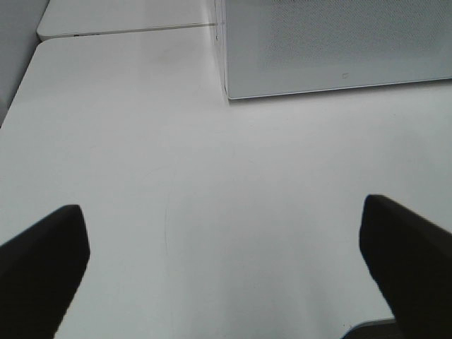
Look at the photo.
Q1. With respect to the gripper, is the microwave at pixel (x=281, y=46) located on the left or on the right?
A1. right

Q2. In the wrist camera, up or down from the end effector centerline, how far is the microwave at pixel (x=281, y=46)? (in m) Just the number. Use signs: + is up.
A2. +0.042

Q3. if the hand moves 0.2 m straight ahead, does it still fall short of the microwave at pixel (x=281, y=46)
Yes or no?
A3. Yes

